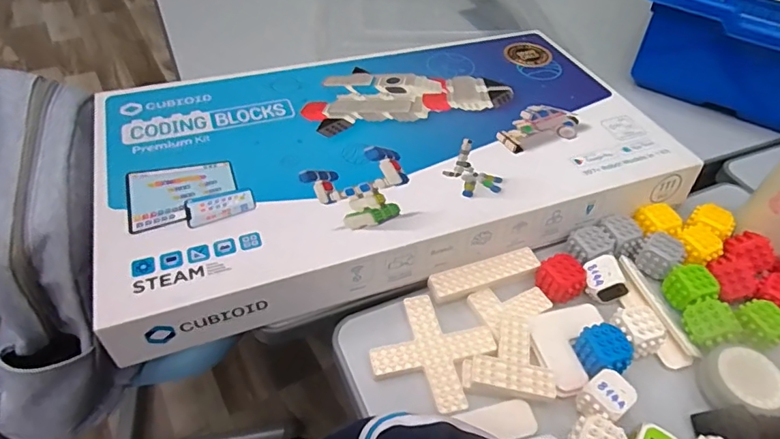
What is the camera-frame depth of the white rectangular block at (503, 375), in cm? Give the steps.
Edges: (462, 370), (556, 384)
True size across the view ≈ 7.3 cm
Size in pixels = √((556 - 462)² + (384 - 370)²) = 95 px
Focal length ≈ 500 px
Distance from the camera = focal length × true size / size in pixels = 500 × 7.3 / 95 = 38.4 cm
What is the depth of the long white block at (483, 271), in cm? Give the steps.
Edges: (429, 291), (538, 259)
True size across the view ≈ 10.2 cm
Size in pixels = √((538 - 429)² + (291 - 259)²) = 114 px
Distance from the camera = focal length × true size / size in pixels = 500 × 10.2 / 114 = 44.7 cm
